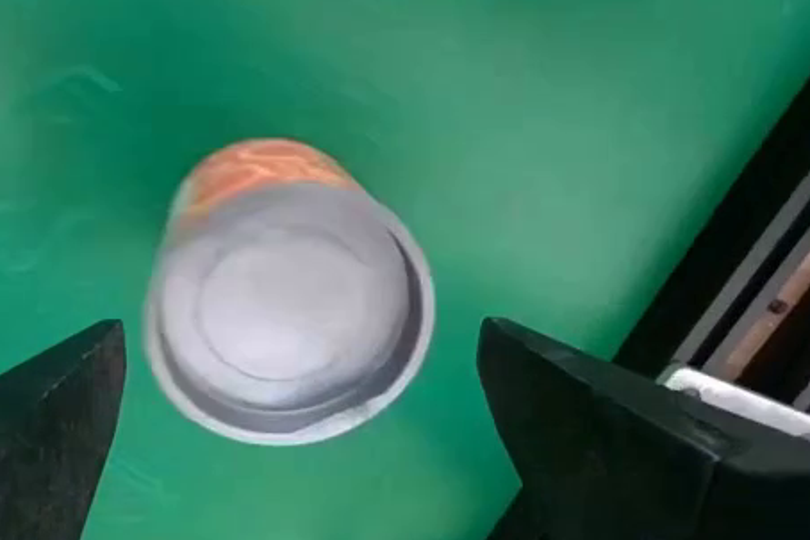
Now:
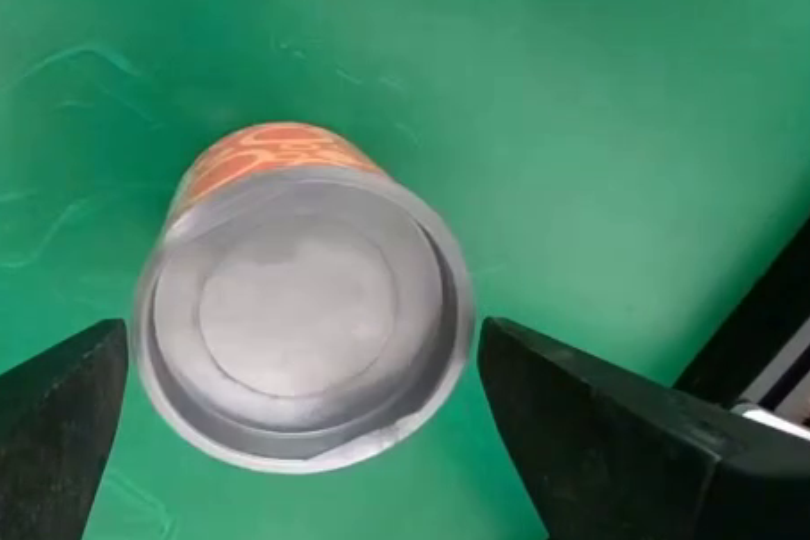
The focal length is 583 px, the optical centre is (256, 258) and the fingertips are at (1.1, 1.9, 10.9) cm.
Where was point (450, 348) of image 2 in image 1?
[416, 336]
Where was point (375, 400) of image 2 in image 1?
[350, 382]
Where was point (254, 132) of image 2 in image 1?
[248, 147]
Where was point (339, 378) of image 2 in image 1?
[320, 364]
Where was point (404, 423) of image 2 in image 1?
[373, 402]
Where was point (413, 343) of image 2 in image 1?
[383, 332]
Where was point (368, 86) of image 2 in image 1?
[339, 99]
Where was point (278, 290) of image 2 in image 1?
[268, 288]
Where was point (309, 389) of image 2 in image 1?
[294, 373]
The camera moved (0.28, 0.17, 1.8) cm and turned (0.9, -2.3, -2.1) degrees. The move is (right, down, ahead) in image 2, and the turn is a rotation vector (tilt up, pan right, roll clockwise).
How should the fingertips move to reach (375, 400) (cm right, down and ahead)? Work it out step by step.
Same point in image 1: (350, 382)
Lens distortion: small
Without the rotation = (350, 382) rotated by (-0.9, 2.3, 2.1) degrees = (370, 396)
Parallax in x = 370 - 375 = -5 px, too small to triangulate
Depth: about 11.9 cm
Right of the camera = (x - centre x) * depth / focal length = (375 - 256) * 11.9 / 583 = 2.4 cm
Down from the camera = (y - centre y) * depth / focal length = (400 - 258) * 11.9 / 583 = 2.9 cm
From the fingertips = (right, down, depth) - fingertips = (2.4, 2.9, 11.9) - (1.1, 1.9, 10.9) = (1.3, 1.0, 1.0) cm
Between the fingers? maybe
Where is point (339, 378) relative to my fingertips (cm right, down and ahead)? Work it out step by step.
Same point in image 1: (320, 364)
Lens distortion: small
Without the rotation = (320, 364) rotated by (-0.9, 2.3, 2.1) degrees = (340, 377)
Parallax in x = 340 - 339 = 1 px, too small to triangulate
Depth: about 11.9 cm
Right of the camera = (x - centre x) * depth / focal length = (339 - 256) * 11.9 / 583 = 1.7 cm
Down from the camera = (y - centre y) * depth / focal length = (378 - 258) * 11.9 / 583 = 2.4 cm
From the fingertips = (right, down, depth) - fingertips = (1.7, 2.4, 11.9) - (1.1, 1.9, 10.9) = (0.6, 0.5, 1.0) cm
Between the fingers? maybe
